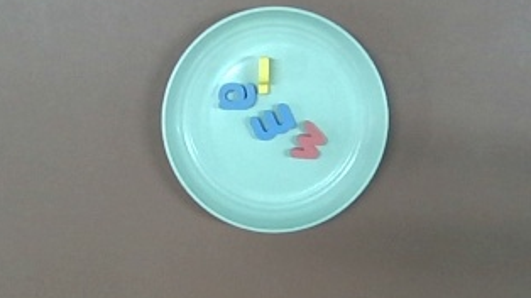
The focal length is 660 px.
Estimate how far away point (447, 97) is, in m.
0.61
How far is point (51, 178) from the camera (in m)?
0.60
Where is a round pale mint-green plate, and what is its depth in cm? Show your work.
Location: (247, 178)
Endpoints: (163, 119), (388, 119)
Apparent size = 388 - 163 = 225 px
Actual size ≈ 19.9 cm
Distance from the camera = focal length × actual size / apparent size = 660 × 19.9 / 225 = 58.4 cm
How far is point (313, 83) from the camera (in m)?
0.59
